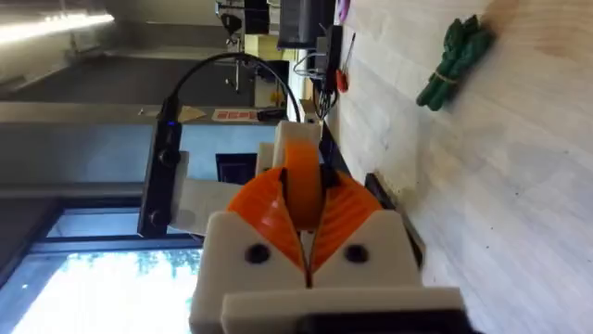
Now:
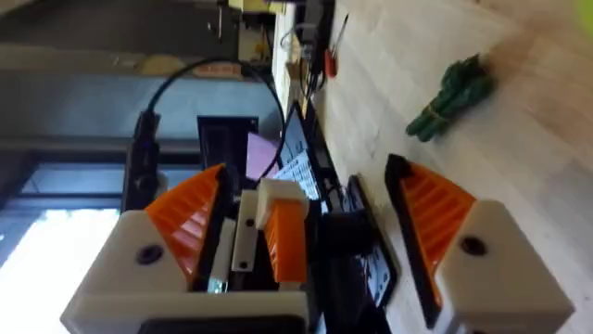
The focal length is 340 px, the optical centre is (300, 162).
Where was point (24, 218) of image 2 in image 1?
[49, 262]
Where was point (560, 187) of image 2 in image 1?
[567, 104]
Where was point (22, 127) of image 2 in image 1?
[50, 176]
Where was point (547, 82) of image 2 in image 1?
[542, 15]
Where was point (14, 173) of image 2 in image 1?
[39, 220]
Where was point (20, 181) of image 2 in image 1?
[45, 226]
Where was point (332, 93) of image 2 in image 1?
[344, 106]
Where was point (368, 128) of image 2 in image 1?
[381, 124]
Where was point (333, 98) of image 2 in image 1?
[346, 111]
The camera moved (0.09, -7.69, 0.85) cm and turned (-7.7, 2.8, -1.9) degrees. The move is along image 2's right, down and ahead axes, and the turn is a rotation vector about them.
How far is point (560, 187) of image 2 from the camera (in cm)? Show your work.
In image 1: (567, 104)
Lens distortion: small
Without the rotation = (567, 104) rotated by (7.7, -2.8, 1.9) degrees = (551, 67)
Shift in y = 67 − 187 = -120 px
Pixels from centre = 67 − 162 = -95 px
Depth = (focal length × move down − pixels from centre × move ahead) ÷ shift = (340 × (-7.69) − (-95) × 0.85) ÷ (-120) = (-2614.6 − (-80.75)) ÷ (-120) = -2533.85 ÷ (-120) = 21.1 cm
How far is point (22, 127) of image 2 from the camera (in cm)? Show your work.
In image 1: (50, 176)
Lens distortion: small
Without the rotation = (50, 176) rotated by (7.7, -2.8, 1.9) degrees = (22, 121)
Shift in y = 121 − 127 = -6 px, too small to triangulate
Depth by eye ≈ 373.6 cm
